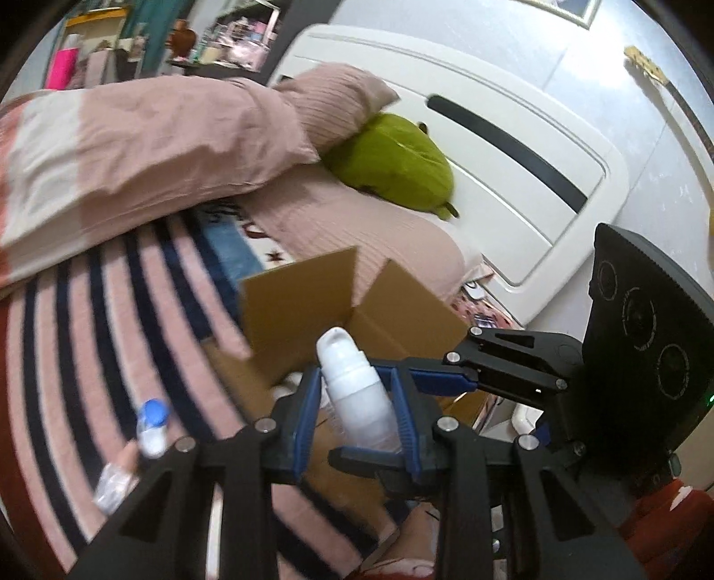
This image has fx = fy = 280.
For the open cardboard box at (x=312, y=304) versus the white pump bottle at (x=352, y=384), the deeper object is the open cardboard box.
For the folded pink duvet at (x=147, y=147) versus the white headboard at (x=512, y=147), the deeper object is the white headboard.
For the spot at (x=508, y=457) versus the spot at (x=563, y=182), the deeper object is the spot at (x=563, y=182).
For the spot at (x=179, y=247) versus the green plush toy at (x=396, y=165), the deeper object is the green plush toy at (x=396, y=165).
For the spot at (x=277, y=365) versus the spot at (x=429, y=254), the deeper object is the spot at (x=429, y=254).
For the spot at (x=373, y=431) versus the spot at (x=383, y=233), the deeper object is the spot at (x=383, y=233).
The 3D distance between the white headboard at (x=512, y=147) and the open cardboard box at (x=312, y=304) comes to 67.0 centimetres.
